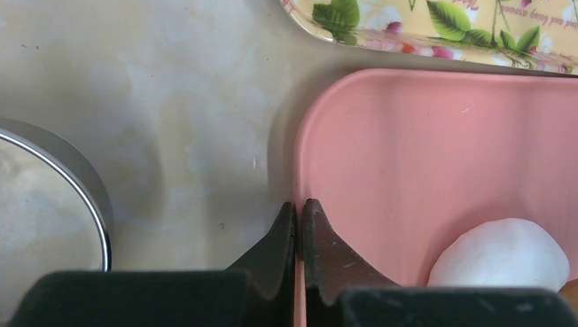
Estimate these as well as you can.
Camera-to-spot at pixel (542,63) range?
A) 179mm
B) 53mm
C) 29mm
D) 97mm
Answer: A)
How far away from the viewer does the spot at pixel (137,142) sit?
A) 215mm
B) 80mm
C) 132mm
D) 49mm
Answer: C)
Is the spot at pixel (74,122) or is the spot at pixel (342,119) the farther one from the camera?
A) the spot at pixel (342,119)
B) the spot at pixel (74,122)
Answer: A)
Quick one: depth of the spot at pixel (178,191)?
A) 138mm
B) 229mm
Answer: A)
